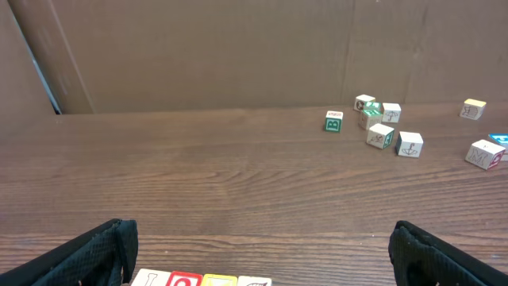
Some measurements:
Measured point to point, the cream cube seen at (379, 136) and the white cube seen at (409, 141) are 45 millimeters apart.
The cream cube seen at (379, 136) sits 426 millimeters from the camera.
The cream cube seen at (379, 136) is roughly 40 millimeters across.
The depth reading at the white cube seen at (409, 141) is 397 millimeters.
